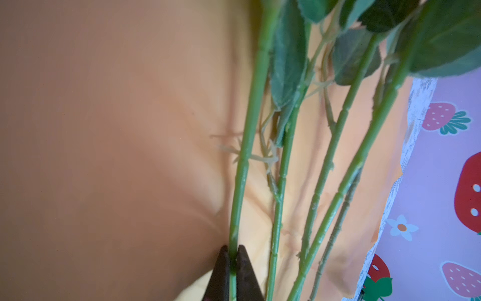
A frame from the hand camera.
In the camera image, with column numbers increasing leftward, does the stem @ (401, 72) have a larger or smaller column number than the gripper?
Smaller.
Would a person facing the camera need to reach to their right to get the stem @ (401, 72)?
No.
